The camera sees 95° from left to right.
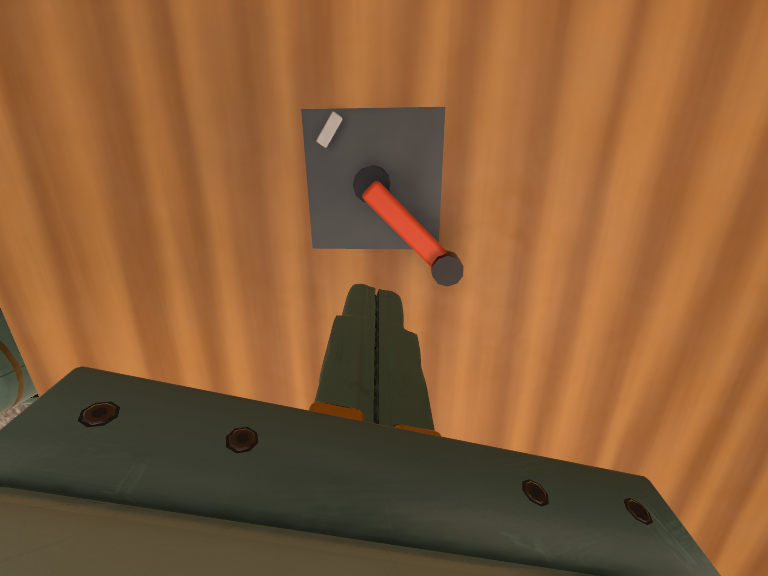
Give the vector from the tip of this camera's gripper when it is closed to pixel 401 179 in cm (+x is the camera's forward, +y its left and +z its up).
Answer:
(8.9, -1.8, 8.3)

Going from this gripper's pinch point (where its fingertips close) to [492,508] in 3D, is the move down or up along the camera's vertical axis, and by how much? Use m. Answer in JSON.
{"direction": "down", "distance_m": 0.027}

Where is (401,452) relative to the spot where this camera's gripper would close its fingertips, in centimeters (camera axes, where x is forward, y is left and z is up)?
(-9.2, -0.9, -2.0)

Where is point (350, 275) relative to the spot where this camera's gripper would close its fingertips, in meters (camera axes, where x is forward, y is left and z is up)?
(0.117, 0.020, 0.018)

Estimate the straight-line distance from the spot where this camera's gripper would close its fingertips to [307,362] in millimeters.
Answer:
169

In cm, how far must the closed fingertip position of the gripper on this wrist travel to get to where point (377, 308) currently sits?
1.7

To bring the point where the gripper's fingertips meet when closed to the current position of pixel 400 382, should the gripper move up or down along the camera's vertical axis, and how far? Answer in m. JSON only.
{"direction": "down", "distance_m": 0.018}

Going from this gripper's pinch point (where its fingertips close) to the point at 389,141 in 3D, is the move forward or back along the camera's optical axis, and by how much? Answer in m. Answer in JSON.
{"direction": "forward", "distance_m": 0.081}

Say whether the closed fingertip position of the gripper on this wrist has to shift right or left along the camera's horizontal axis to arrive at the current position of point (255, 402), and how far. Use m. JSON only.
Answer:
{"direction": "left", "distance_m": 0.017}

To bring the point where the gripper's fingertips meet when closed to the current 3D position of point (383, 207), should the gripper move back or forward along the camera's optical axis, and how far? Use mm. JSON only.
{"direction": "forward", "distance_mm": 59}

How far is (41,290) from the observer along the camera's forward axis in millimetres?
291

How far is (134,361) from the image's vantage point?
0.31m

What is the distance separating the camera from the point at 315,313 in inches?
11.13

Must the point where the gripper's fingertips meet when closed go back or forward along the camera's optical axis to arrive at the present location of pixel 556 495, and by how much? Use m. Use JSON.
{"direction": "back", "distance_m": 0.091}

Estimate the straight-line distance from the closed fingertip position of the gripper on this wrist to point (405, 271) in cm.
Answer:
11.7

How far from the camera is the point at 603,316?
0.27 metres

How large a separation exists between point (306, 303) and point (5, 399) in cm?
58.6

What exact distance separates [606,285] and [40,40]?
41.9 cm

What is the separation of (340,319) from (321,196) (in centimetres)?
15.6

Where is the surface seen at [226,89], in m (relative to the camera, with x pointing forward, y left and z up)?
(0.229, 0.103, 0.130)
